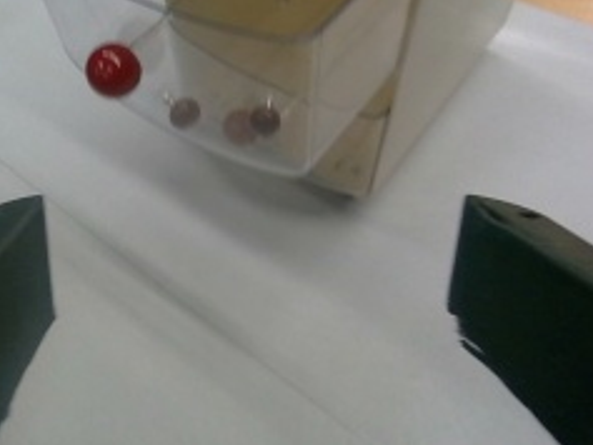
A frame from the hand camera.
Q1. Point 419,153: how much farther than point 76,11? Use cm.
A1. Depth difference is 15.7cm.

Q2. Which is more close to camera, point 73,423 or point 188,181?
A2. Point 73,423 is closer to the camera.

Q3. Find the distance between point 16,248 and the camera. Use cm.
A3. Approximately 7.7cm.

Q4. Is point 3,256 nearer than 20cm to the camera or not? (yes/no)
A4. Yes.

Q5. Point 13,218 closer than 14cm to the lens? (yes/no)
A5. Yes.

